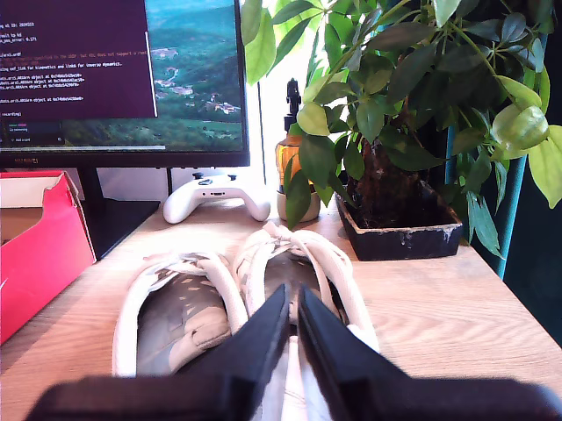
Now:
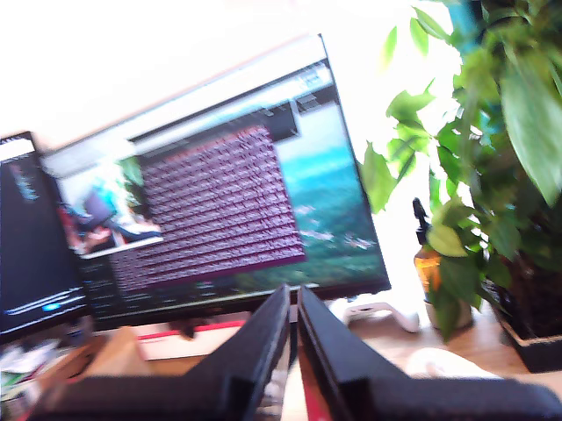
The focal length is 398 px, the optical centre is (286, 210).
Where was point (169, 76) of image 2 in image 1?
out of view
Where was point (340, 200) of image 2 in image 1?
[209, 48]
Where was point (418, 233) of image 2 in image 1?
[286, 119]
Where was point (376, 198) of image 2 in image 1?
[251, 62]
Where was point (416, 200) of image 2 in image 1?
[293, 81]
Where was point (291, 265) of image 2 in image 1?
[137, 119]
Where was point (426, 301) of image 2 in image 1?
[279, 191]
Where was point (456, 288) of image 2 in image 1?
[311, 172]
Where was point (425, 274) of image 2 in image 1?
[283, 164]
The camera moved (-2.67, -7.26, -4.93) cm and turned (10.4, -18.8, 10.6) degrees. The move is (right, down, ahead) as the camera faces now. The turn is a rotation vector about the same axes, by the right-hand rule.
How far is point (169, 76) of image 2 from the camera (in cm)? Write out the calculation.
In image 1: out of view, so can't triangulate
Estimated depth ~ 61.5 cm
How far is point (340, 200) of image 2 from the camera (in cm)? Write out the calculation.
In image 1: (209, 48)
Lens distortion: small
Without the rotation = (209, 48) rotated by (-10.4, 18.8, -10.6) degrees = (321, 133)
Shift in y = 133 - 200 = -67 px
Pixels from centre = 133 - 210 = -77 px
Depth = (focal length * move down - pixels from centre * move ahead) / shift = (398 * (-7.26) - (-77) * (-4.93)) / (-67) = (-2889.48 - 379.61) / (-67) = -3269.09 / (-67) = 48.8 cm
